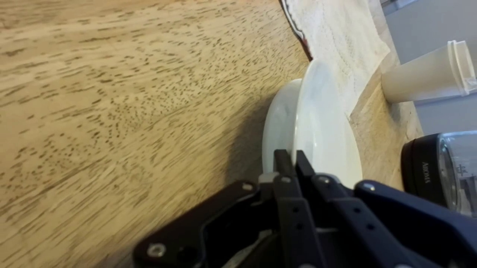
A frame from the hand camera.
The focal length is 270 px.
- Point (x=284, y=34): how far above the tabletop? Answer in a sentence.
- It's 0.0 cm up.
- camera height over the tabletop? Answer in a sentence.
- The camera is at 14.3 cm.
